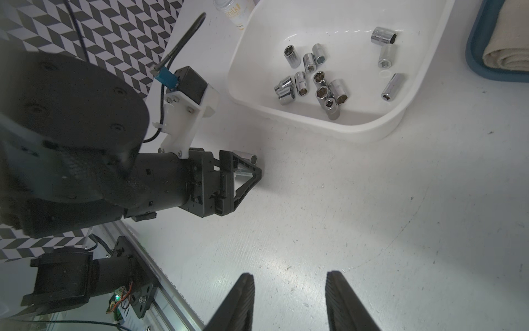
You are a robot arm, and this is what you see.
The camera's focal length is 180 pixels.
How far do the fingertips need to slide left or right to match up with the short chrome steel socket seen at 291,54, in millimeters?

20 right

Determine if the end effector, advanced 500 mm along its pointing direction, would still be short of the short chrome steel socket seen at 291,54.

no

